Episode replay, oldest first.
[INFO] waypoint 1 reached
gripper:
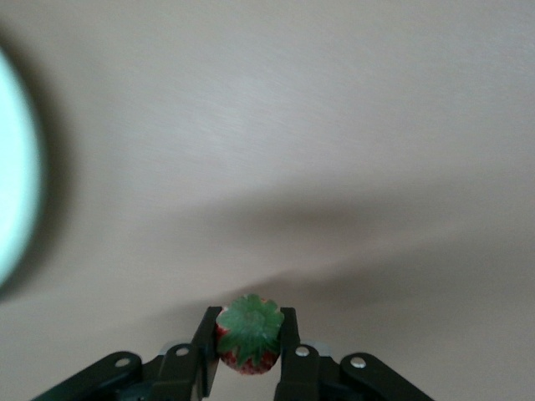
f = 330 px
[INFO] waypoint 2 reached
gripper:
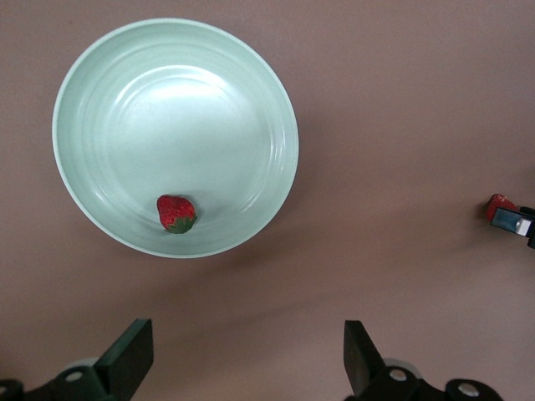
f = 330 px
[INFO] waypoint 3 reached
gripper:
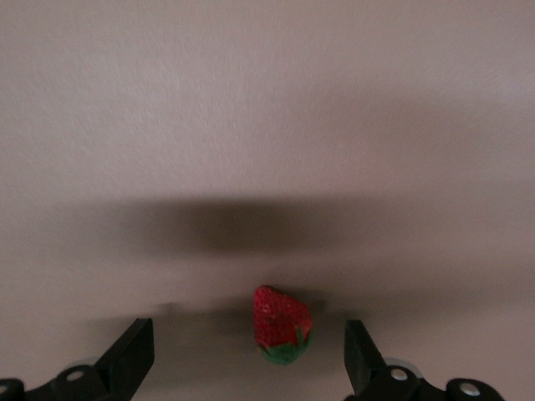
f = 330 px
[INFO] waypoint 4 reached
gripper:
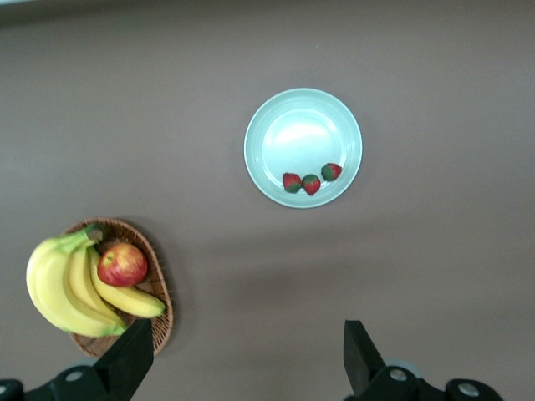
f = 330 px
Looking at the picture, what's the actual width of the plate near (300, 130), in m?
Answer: The plate near (300, 130): about 0.199 meters.
